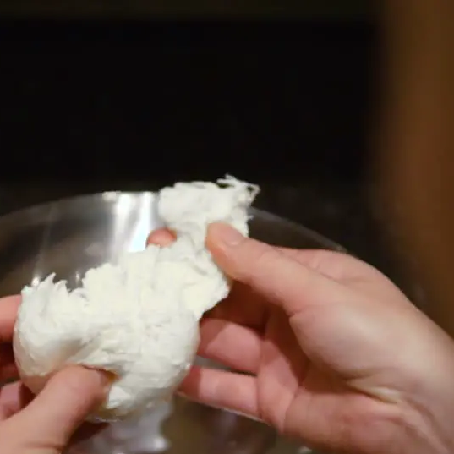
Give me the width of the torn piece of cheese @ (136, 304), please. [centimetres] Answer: 6.0 cm.
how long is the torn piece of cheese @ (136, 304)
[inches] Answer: 5.4 in.
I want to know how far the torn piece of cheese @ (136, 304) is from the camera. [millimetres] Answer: 639 mm.
